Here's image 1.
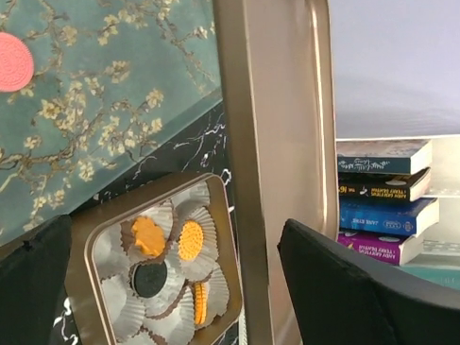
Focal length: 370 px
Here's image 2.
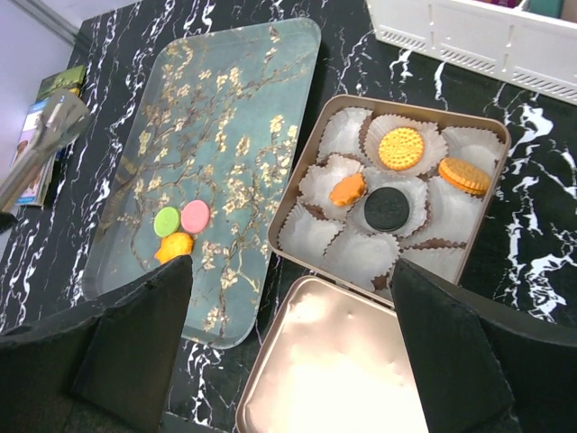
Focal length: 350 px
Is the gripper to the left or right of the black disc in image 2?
left
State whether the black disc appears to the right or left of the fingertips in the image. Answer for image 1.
left
